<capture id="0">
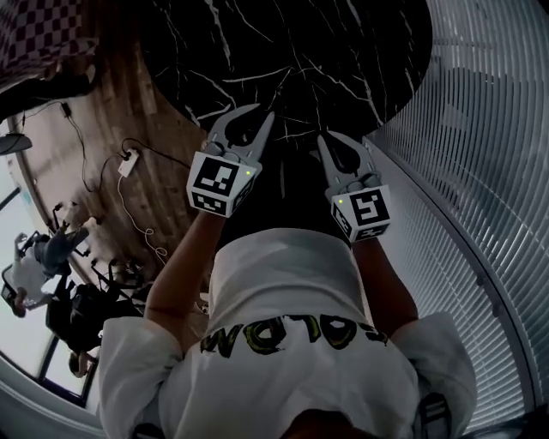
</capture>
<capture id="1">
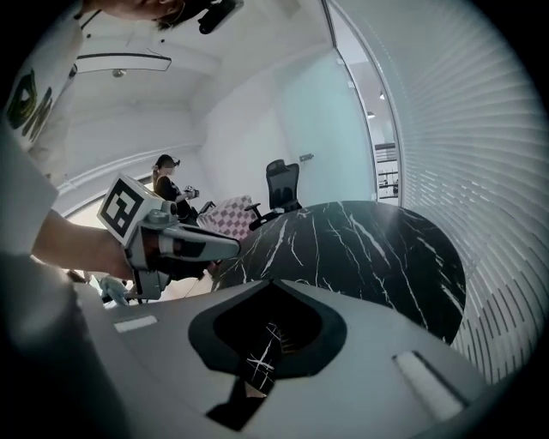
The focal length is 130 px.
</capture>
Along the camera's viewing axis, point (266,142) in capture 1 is 1.91 meters out.
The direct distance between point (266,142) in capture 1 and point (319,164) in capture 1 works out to 0.92 meters.
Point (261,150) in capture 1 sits 2.01 meters from the camera.
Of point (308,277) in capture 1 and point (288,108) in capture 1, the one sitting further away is point (288,108) in capture 1.
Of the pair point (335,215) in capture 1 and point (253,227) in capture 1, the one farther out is point (253,227) in capture 1.
